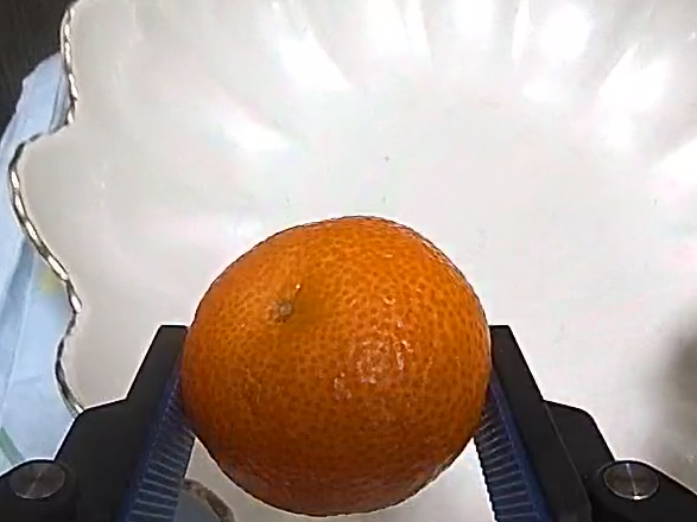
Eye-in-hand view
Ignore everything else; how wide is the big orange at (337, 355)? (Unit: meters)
0.043
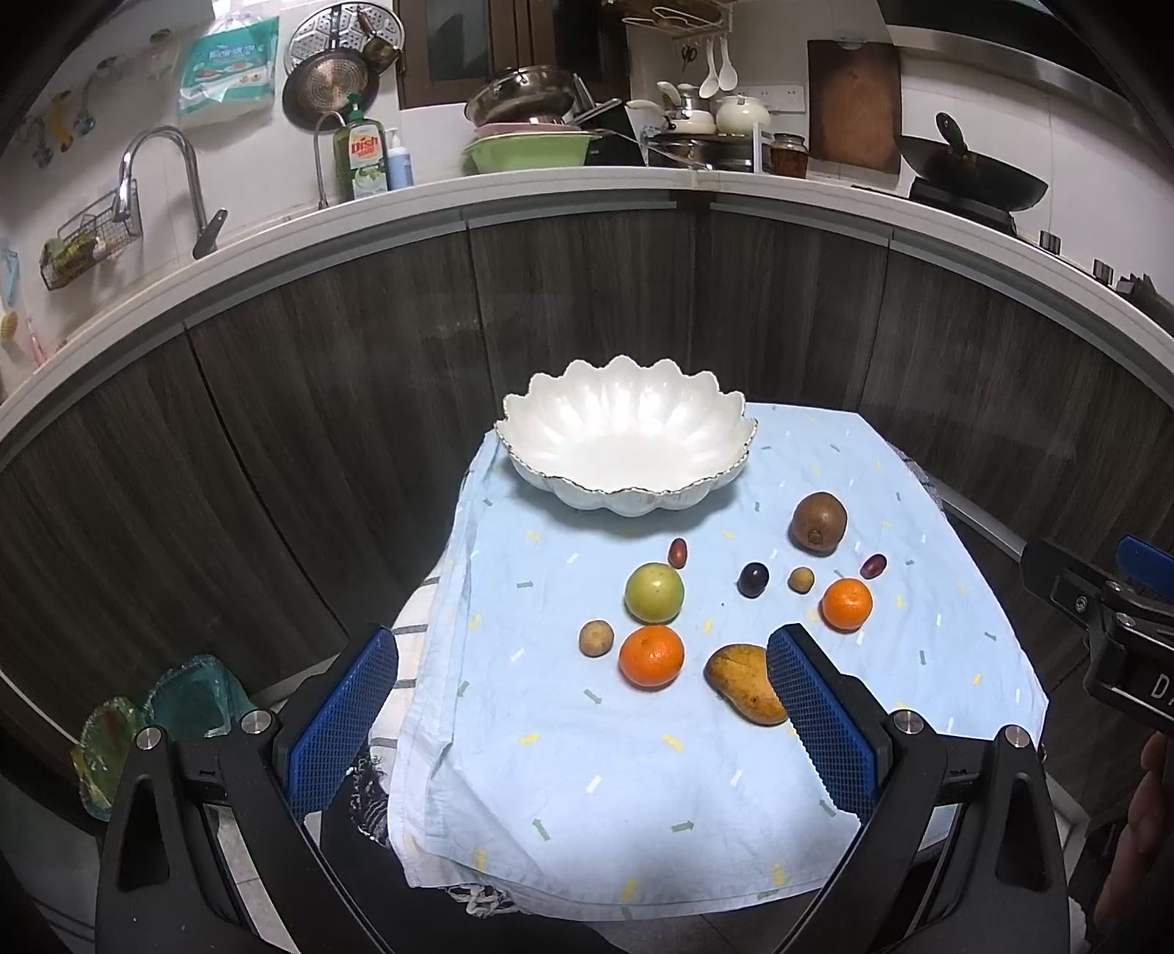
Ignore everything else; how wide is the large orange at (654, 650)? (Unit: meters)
0.047
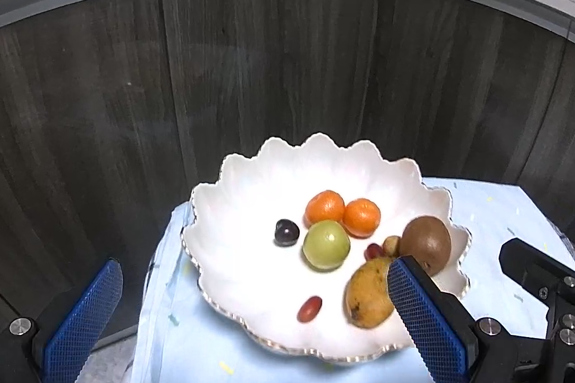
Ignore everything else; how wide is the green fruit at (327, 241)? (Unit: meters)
0.047
